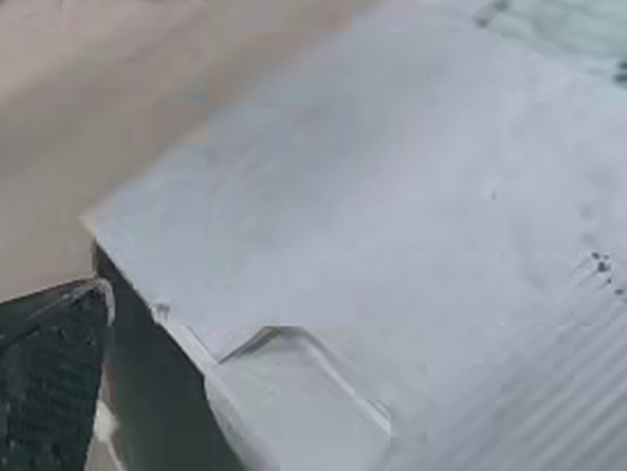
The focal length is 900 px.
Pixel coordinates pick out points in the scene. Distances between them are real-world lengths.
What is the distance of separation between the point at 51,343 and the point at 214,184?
9.4 centimetres

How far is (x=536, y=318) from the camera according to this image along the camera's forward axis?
0.13m

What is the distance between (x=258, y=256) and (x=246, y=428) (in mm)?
36

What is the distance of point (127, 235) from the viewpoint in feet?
0.58

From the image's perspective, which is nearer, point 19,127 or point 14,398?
point 14,398

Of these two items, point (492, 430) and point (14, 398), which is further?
point (492, 430)

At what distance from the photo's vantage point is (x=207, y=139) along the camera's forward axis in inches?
7.53

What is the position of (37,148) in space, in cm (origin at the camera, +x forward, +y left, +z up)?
(40.0, 12.1, 3.8)

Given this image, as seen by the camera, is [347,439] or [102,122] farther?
[102,122]

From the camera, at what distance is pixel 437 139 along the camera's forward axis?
0.17 meters

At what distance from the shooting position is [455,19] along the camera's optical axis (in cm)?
19.2

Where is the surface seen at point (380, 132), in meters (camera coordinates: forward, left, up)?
(0.173, -0.013, 0.020)

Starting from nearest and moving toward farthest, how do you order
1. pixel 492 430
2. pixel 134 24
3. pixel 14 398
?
pixel 14 398, pixel 492 430, pixel 134 24

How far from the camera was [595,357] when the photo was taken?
0.12 metres

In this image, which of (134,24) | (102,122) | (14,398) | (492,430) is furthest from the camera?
(134,24)

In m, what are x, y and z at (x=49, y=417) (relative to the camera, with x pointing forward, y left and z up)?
(0.085, 0.025, -0.017)

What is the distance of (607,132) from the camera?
14.9 centimetres

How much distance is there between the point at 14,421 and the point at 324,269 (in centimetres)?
7.9

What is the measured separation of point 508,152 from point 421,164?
16mm

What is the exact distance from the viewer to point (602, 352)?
0.388ft

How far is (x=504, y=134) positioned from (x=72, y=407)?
3.74 inches

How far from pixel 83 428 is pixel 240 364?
0.157 feet

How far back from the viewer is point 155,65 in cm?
42.3
